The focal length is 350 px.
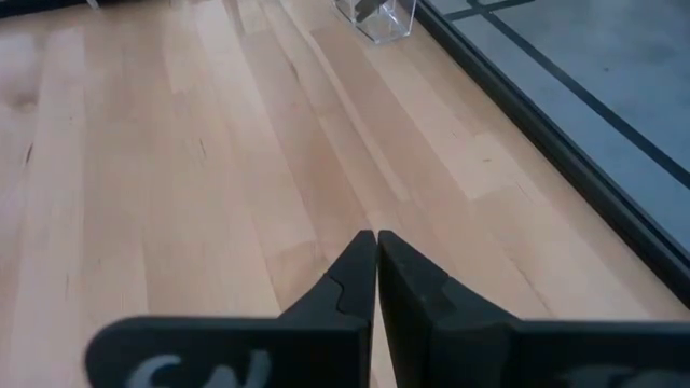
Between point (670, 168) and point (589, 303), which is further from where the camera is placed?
point (670, 168)

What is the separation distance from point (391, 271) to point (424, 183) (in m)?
0.26

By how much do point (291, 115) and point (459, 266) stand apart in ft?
0.75

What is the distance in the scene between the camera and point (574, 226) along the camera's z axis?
305 millimetres

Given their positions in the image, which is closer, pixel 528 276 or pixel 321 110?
pixel 528 276

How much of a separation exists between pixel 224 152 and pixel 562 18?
94.36 inches

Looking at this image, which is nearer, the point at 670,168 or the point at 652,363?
the point at 652,363

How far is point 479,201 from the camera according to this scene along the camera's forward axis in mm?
320

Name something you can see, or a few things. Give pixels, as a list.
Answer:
- clear container (380, 16)

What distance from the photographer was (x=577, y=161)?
1.065 feet

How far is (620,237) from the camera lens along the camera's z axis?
0.30m

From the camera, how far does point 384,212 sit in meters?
0.31

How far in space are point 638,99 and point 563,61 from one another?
388 millimetres

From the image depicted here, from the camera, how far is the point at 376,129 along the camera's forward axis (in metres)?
0.37

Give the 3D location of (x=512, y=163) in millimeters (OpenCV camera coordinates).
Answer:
(164, -29, 345)

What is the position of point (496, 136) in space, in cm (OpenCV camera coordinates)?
(15.6, -5.9, 36.5)

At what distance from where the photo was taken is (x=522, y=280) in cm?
27.8

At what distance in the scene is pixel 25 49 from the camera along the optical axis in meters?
0.45
